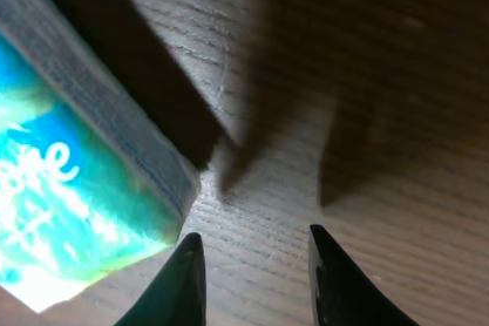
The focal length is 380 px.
Operator: What's the left/right, up/down, in/out move that gets the jaws onto the green packet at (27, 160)?
Robot: 42 mm left, 35 mm up and 9 mm back.
